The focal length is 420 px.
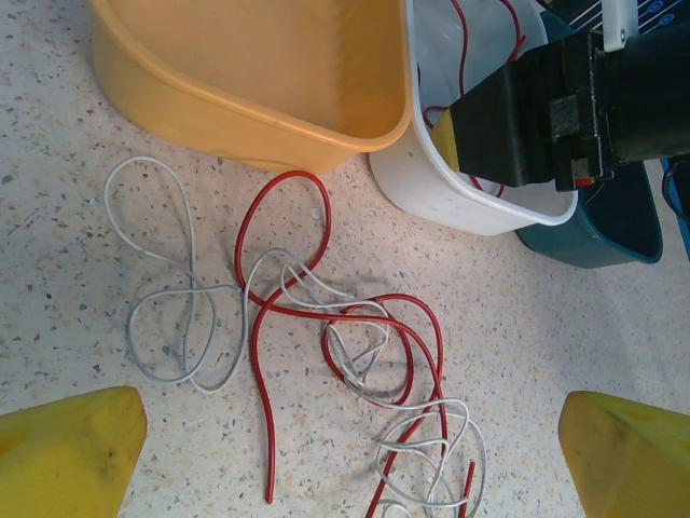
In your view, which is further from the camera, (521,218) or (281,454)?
(521,218)

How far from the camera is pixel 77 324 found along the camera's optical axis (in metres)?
0.17

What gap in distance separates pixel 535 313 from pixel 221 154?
0.29 meters

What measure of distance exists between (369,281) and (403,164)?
0.247 feet

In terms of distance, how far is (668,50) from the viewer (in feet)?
0.56

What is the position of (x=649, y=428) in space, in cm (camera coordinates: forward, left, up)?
(7.1, -5.2, -2.9)

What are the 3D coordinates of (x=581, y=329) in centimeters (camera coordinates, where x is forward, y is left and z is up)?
(39.6, -22.5, -6.8)

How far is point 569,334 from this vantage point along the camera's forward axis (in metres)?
0.38

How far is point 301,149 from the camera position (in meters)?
0.20

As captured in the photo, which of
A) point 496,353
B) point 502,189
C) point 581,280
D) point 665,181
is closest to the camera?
point 496,353

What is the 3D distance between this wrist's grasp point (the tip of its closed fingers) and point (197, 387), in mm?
118

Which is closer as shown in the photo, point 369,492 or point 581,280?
point 369,492

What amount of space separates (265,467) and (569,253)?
304 mm

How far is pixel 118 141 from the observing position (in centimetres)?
20.3

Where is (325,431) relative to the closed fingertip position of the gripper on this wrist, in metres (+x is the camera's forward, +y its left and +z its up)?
(0.127, 0.012, -0.057)

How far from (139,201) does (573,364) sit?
0.37m

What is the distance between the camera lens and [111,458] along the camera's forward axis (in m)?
0.08

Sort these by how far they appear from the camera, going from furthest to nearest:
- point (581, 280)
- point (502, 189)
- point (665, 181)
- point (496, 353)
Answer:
point (665, 181) > point (581, 280) > point (502, 189) > point (496, 353)

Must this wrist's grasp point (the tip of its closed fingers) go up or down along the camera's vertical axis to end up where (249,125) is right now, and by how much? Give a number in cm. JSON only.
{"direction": "up", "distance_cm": 9.3}

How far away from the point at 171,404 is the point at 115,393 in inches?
4.31

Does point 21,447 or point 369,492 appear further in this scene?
point 369,492

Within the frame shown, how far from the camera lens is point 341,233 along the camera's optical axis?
0.27m

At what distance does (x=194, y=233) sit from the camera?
0.21 metres

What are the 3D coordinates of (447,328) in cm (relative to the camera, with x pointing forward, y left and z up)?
(29.4, -7.2, -4.9)

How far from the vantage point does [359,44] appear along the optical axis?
0.28 metres

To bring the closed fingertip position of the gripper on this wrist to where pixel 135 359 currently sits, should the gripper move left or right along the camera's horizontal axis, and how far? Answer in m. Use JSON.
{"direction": "left", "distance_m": 0.090}

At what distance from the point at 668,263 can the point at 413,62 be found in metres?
0.54
